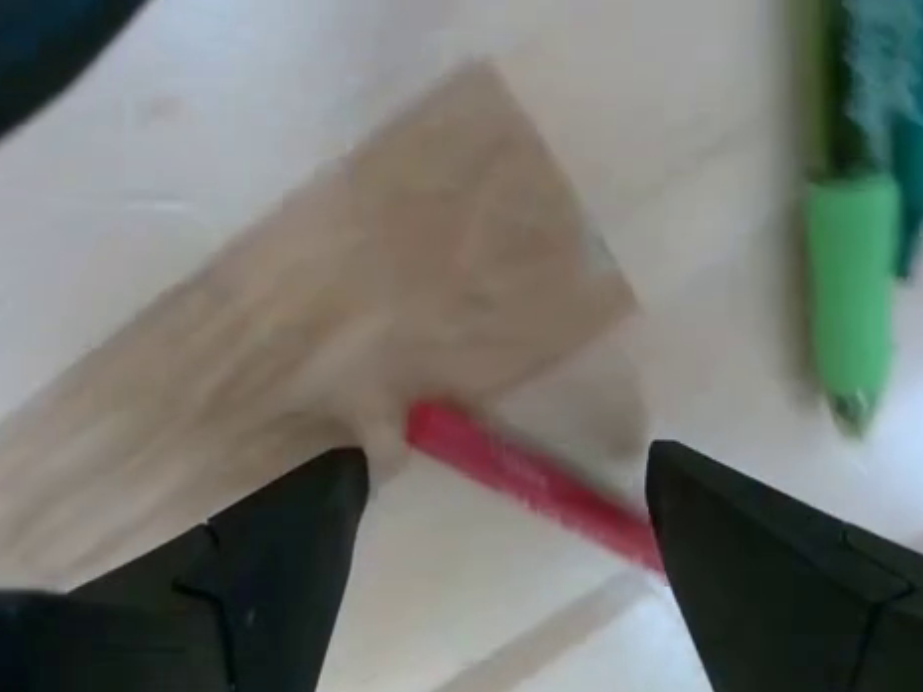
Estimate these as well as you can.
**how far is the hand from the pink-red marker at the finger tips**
0.6 centimeters

